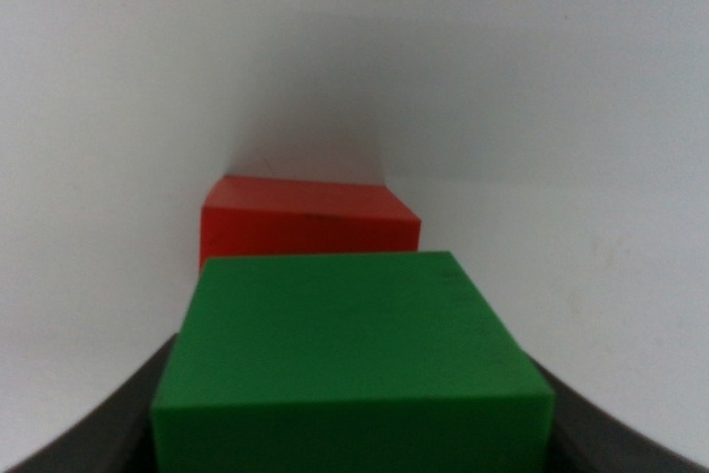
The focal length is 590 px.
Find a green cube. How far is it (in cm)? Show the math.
Location: (351, 355)
Edges: (167, 362), (532, 362)
Span in the image = 532 - 167 = 365 px
Physical span ≈ 5.6 cm
Depth = focal length · physical span / span in the image = 590 · 5.6 / 365 = 9.1 cm
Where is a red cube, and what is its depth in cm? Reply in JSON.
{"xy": [311, 225], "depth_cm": 13.7}
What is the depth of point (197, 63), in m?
0.167
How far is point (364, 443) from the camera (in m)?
0.081
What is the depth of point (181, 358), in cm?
8.7
